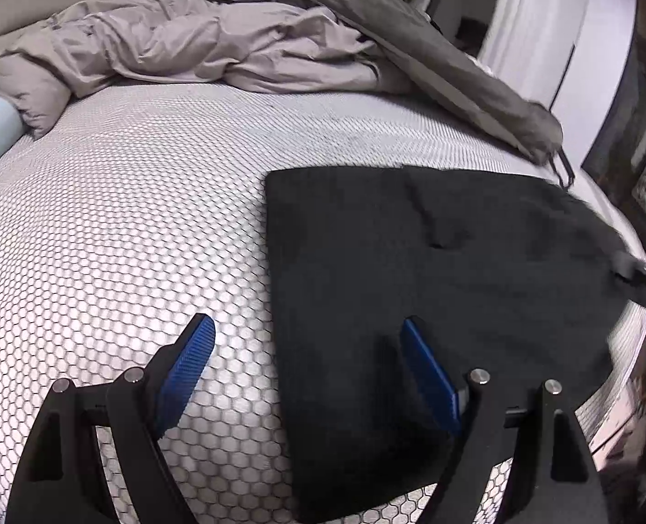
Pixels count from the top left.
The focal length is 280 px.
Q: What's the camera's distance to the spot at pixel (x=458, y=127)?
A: 0.614 m
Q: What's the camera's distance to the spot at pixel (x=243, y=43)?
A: 0.421 m
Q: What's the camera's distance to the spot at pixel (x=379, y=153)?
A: 0.415 m
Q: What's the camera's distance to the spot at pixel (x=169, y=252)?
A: 0.215 m
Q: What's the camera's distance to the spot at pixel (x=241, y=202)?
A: 0.274 m
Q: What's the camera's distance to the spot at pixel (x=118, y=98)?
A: 0.382 m
